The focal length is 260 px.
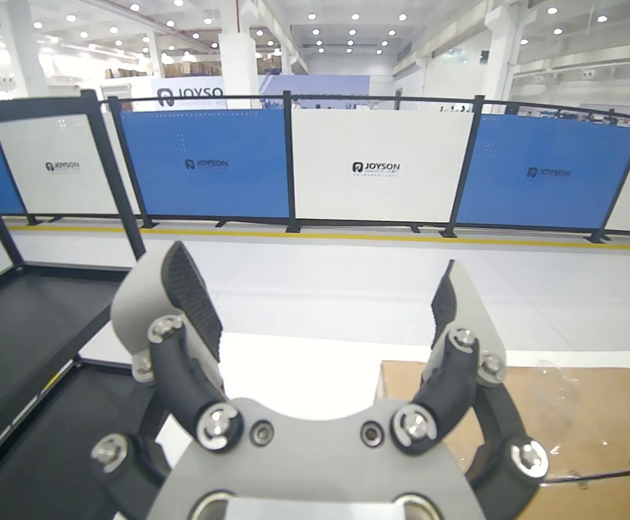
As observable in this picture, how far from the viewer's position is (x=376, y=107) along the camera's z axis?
80.52 inches

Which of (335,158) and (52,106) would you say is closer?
(52,106)

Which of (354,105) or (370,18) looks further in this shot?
(370,18)

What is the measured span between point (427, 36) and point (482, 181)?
15.735 ft

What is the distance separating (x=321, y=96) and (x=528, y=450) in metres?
2.395

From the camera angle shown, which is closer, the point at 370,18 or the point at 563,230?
the point at 563,230

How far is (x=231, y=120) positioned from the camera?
82.77 inches

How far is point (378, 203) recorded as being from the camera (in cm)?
241.8

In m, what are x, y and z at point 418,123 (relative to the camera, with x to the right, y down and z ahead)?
(0.831, -1.100, 2.024)

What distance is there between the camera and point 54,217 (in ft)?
8.750

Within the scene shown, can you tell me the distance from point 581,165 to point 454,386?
3141 millimetres

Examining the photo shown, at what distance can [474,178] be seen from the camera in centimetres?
220.7

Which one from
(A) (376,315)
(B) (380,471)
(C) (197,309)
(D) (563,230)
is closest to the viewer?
(B) (380,471)

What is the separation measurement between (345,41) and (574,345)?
634.1 cm

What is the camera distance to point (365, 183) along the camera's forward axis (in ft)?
7.628

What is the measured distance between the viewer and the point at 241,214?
2.550 m

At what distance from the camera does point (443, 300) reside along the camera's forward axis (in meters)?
0.102

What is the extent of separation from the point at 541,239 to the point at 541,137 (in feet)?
3.204

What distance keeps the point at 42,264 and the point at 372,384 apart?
0.782 metres

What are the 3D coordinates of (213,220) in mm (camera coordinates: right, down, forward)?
(-1024, -398, 2603)

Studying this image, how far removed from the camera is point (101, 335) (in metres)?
1.387

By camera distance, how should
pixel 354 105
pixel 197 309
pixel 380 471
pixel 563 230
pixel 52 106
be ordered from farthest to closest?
pixel 563 230 → pixel 354 105 → pixel 52 106 → pixel 197 309 → pixel 380 471

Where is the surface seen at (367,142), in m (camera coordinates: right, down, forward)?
(0.438, -0.983, 2.140)
